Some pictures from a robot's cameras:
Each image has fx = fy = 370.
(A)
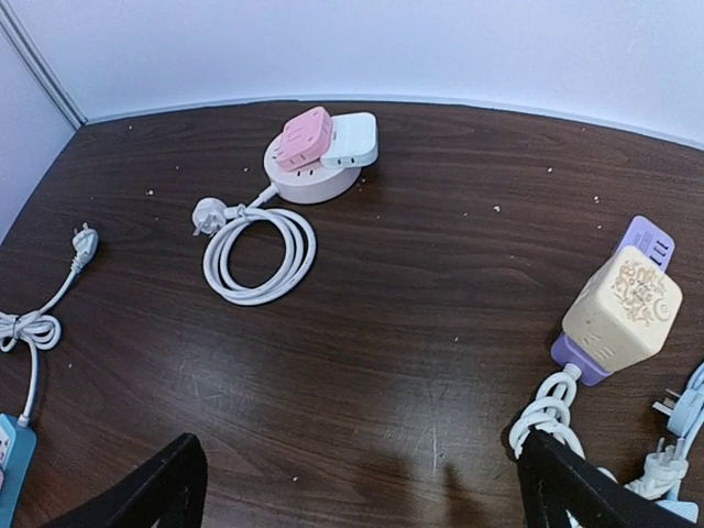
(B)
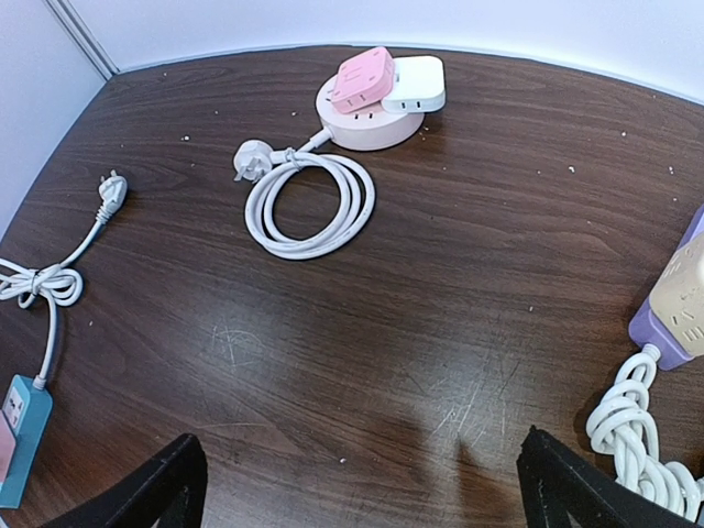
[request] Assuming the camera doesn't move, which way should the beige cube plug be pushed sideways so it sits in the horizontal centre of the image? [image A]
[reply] Left.
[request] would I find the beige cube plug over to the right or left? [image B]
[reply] Right.
